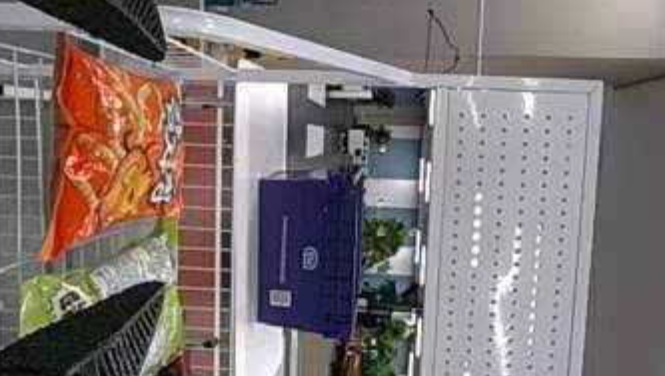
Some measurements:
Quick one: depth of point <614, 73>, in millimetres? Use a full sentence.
The camera is separated from point <614, 73> by 2257 millimetres.

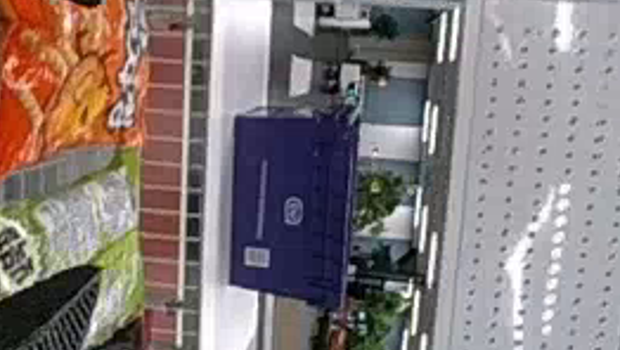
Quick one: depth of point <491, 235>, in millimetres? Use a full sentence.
The camera is separated from point <491, 235> by 507 millimetres.

